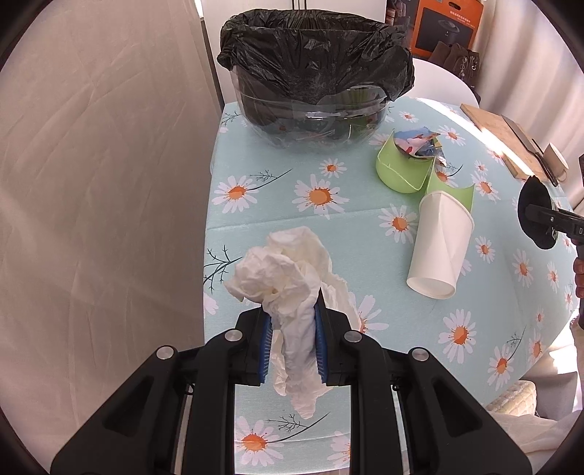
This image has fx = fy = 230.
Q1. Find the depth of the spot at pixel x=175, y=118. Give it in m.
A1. 0.562 m

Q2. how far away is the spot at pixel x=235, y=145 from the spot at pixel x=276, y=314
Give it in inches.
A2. 11.7 in

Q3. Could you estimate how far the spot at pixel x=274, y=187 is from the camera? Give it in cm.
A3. 28.0 cm

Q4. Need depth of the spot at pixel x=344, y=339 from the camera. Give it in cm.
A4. 7.5 cm

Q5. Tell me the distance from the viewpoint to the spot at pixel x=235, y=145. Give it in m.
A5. 0.324 m

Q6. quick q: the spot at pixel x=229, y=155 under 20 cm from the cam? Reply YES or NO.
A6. NO

